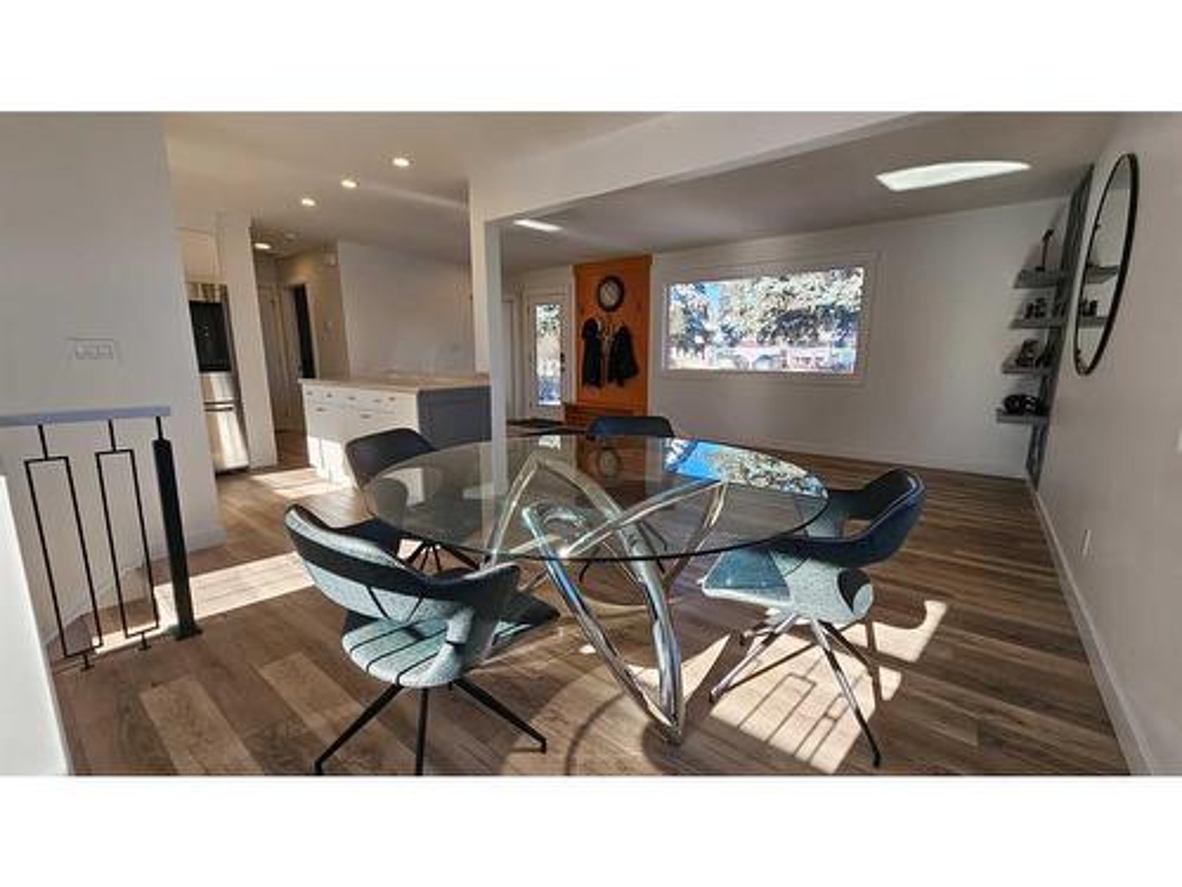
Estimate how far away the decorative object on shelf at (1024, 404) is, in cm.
377.3
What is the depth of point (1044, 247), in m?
3.935
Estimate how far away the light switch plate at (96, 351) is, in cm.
236.6
